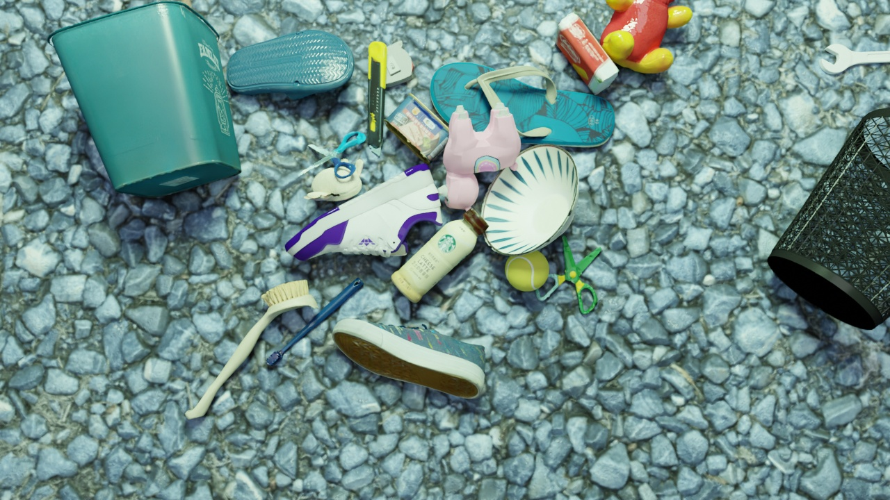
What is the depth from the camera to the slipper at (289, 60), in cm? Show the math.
Edges: (227, 82), (352, 52)
Real span across the line of sight ≈ 19.9 cm
Span in the image = sqrt((352 - 227)^2 + (82 - 52)^2) = 129 px
Focal length ≈ 640 px
Distance = focal length * real span / span in the image = 640 * 19.9 / 129 = 98.7 cm
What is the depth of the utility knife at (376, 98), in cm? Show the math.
Edges: (378, 41), (376, 155)
Real span across the line of sight ≈ 17.7 cm
Span in the image = sqrt((378 - 376)^2 + (155 - 41)^2) = 114 px
Distance = focal length * real span / span in the image = 640 * 17.7 / 114 = 99.4 cm
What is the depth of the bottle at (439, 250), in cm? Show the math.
Edges: (401, 292), (480, 217)
Real span across the line of sight ≈ 16.3 cm
Span in the image = sqrt((480 - 401)^2 + (292 - 217)^2) = 109 px
Distance = focal length * real span / span in the image = 640 * 16.3 / 109 = 95.7 cm
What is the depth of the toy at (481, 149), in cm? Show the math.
Edges: (462, 105), (462, 209)
Real span across the line of sight ≈ 15.5 cm
Span in the image = 209 - 105 = 104 px
Distance = focal length * real span / span in the image = 640 * 15.5 / 104 = 95.4 cm
